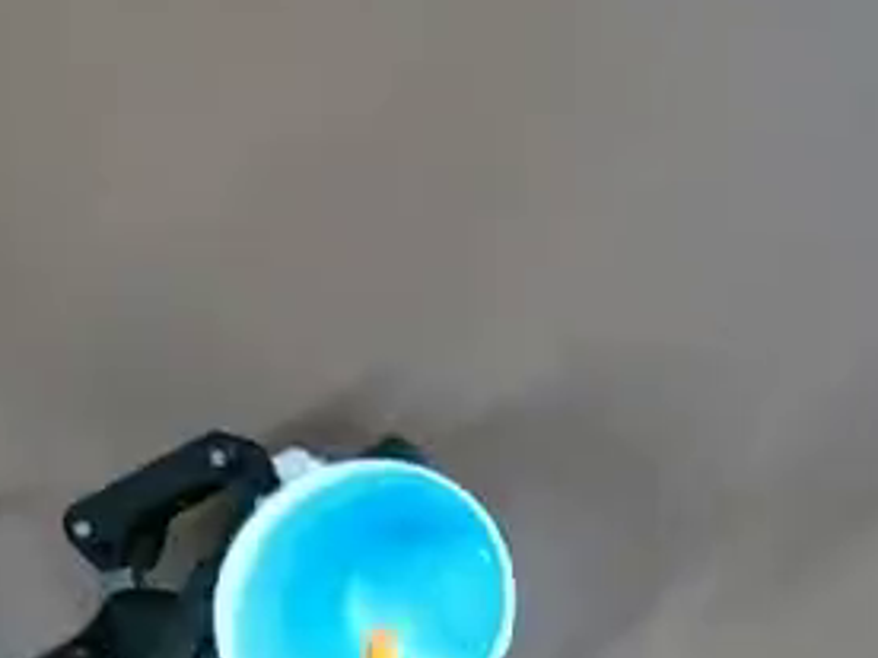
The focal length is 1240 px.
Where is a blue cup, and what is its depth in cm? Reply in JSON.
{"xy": [364, 545], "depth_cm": 32.7}
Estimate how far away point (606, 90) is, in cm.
39.3
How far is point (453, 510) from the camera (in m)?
0.316
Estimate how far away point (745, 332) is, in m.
0.378
